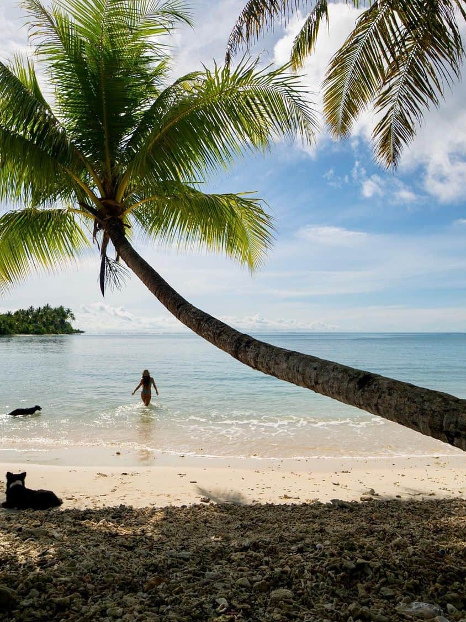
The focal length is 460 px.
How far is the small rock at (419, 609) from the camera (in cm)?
233.8
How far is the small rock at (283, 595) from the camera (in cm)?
251.6
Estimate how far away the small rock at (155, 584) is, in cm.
269.8
